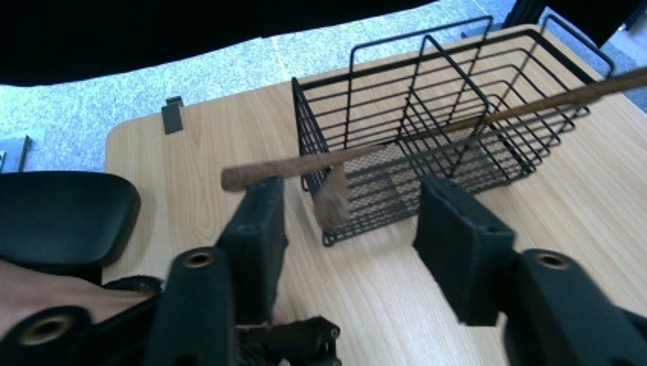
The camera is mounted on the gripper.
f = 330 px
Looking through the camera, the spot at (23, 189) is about 31.1 cm away.
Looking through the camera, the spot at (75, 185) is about 31.3 cm away.
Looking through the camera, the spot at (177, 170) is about 35.4 cm away.
